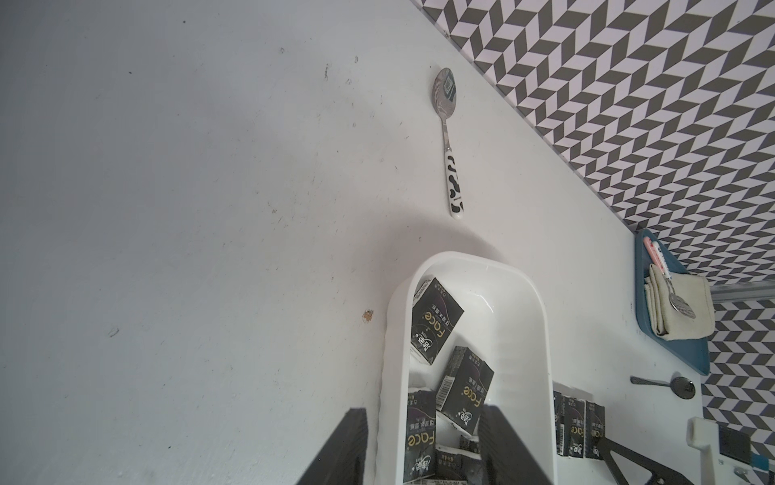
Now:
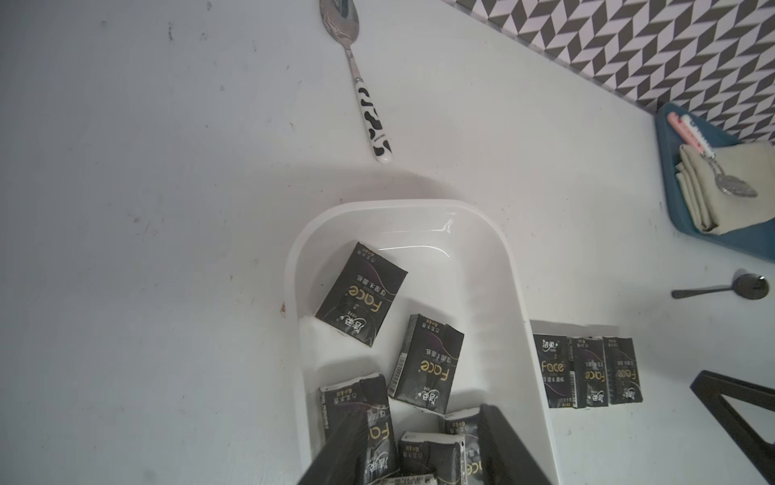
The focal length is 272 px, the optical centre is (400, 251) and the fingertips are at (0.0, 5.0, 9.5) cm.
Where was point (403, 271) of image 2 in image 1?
[461, 309]
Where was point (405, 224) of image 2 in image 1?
[474, 274]
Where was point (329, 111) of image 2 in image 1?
[422, 164]
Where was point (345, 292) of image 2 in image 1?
[422, 316]
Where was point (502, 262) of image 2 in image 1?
[537, 324]
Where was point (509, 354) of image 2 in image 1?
[528, 398]
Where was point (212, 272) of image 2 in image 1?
[320, 270]
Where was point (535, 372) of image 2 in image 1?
[550, 415]
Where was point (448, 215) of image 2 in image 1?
[506, 277]
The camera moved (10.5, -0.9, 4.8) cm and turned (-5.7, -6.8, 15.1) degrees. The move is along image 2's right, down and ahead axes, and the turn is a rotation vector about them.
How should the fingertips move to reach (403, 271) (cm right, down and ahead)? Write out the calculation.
Match in image 1: (461, 309)
Lens distortion: small
With the camera's turn undone = (461, 309) rotated by (5.7, 6.8, -15.1) degrees = (505, 261)
Parallax in x = 505 - 403 = 102 px
Pixels from centre = 505 - 400 = 105 px
Depth = (focal length * move right - pixels from centre * move ahead) / parallax = (272 * 10.5 - 105 * 4.8) / 102 = (2856 - 504) / 102 = 2352 / 102 = 23.1 cm
Right of the camera = (x - centre x) * depth / focal length = (403 - 400) * 23.1 / 272 = 0.3 cm
Down from the camera = (y - centre y) * depth / focal length = (271 - 251) * 23.1 / 272 = 1.7 cm
Offset = (right, down, depth) - fingertips = (0.3, 1.7, 23.1) - (0.0, 5.0, 9.5) = (0.3, -3.3, 13.6) cm
Between the fingers? no
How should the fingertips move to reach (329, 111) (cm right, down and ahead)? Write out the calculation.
Match in image 1: (422, 164)
Lens distortion: small
With the camera's turn undone = (422, 164) rotated by (5.7, 6.8, -15.1) degrees = (428, 125)
Parallax in x = 428 - 329 = 99 px
Pixels from centre = 428 - 400 = 28 px
Depth = (focal length * move right - pixels from centre * move ahead) / parallax = (272 * 10.5 - 28 * 4.8) / 99 = (2856 - 134.4) / 99 = 2721.6 / 99 = 27.5 cm
Right of the camera ~ -7.2 cm
Down from the camera ~ -13.3 cm
Offset = (right, down, depth) - fingertips = (-7.2, -13.3, 27.5) - (0.0, 5.0, 9.5) = (-7.2, -18.3, 18.0) cm
Between the fingers? no
